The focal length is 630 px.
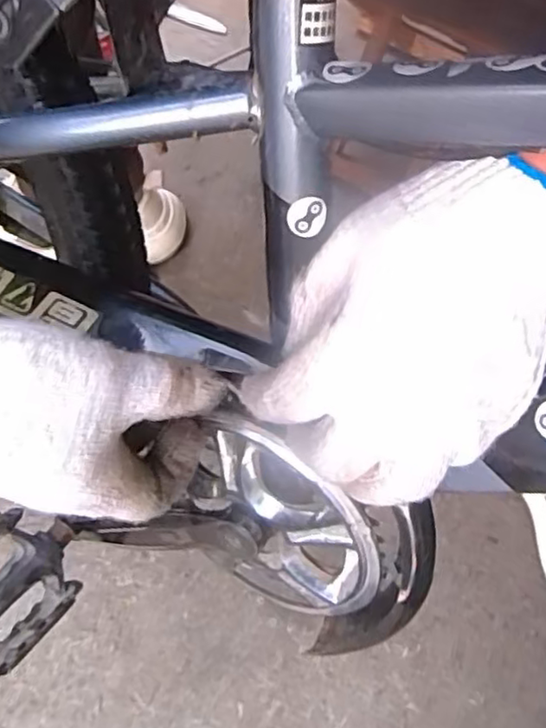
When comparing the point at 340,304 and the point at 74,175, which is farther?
the point at 74,175

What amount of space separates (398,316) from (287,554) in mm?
170

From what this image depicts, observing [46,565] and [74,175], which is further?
[46,565]

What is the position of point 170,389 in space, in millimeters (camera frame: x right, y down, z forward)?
(-45, 10, 287)

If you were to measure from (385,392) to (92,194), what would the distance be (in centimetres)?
19.7

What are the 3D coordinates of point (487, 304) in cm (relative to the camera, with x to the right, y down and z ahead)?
(8.4, -2.3, 24.0)

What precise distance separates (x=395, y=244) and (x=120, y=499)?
16.5cm

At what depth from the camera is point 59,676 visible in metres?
0.61

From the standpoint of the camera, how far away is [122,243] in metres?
0.36

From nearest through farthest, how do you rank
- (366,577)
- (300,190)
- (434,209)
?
1. (434,209)
2. (300,190)
3. (366,577)

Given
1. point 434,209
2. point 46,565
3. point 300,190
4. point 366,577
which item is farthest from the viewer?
point 46,565

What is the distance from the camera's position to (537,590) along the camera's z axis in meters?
0.60

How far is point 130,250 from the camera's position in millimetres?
368

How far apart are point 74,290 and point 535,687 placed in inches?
21.00

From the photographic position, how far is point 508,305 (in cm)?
24.0

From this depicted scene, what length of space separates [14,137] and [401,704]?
0.56 meters

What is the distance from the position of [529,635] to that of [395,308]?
1.589 feet

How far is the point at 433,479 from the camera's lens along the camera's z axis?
0.26 meters

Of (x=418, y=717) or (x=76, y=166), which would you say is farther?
(x=418, y=717)

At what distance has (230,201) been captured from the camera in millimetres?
779

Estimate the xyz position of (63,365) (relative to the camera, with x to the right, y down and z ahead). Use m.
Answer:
(-0.080, 0.000, 0.251)

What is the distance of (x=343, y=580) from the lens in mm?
353

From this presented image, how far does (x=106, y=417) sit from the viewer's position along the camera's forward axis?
0.872ft
